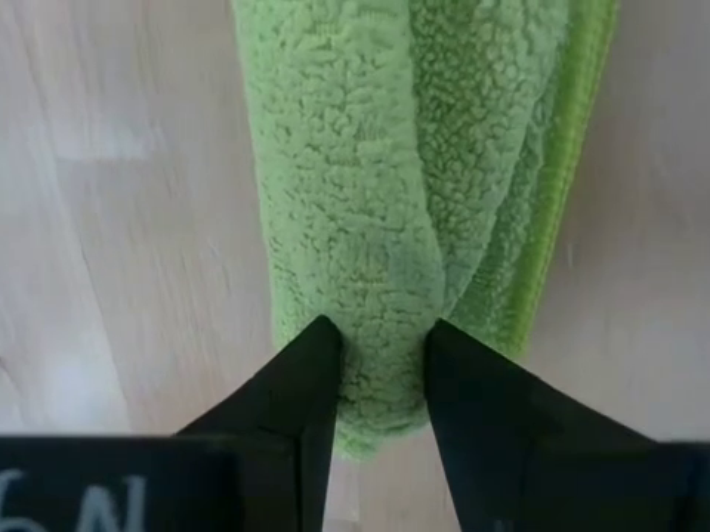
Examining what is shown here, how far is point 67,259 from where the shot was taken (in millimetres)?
153

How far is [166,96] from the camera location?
0.120 meters

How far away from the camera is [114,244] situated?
14.4 centimetres

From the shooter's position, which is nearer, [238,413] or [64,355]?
[238,413]

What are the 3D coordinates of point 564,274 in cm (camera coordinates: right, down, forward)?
(4.7, 0.2, 11.0)

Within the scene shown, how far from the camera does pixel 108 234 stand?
144 mm

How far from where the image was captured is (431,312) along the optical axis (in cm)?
8.7

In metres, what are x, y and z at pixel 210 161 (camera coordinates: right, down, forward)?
(-0.037, -0.027, 0.124)

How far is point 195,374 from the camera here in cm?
15.6

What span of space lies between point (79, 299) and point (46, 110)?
0.062 m

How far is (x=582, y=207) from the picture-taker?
10.3 centimetres

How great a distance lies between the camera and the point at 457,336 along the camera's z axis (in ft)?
0.309

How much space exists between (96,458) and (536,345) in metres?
0.105

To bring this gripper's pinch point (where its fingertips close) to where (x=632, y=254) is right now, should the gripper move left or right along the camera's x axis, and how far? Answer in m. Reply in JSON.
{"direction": "right", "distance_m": 0.052}

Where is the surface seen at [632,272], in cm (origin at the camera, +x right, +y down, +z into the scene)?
(6.0, 0.1, 10.5)

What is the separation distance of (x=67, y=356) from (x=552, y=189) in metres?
0.171

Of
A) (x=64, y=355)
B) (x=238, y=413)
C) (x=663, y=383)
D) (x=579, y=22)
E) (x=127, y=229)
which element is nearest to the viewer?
(x=238, y=413)

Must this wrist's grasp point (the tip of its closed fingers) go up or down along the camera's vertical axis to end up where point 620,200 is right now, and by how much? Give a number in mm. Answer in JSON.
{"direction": "up", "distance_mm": 32}

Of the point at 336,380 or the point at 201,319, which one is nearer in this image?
the point at 336,380

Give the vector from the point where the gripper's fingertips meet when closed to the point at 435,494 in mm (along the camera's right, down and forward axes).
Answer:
(18, 52, 39)

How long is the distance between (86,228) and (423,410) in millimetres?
115

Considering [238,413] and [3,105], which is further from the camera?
[3,105]

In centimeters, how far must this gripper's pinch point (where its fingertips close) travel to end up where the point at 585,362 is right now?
4.9

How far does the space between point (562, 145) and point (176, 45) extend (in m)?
0.090

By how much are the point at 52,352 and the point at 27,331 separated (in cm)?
1.2

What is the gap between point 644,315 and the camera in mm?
108

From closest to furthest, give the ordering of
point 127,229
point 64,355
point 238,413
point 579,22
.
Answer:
point 238,413 < point 579,22 < point 127,229 < point 64,355
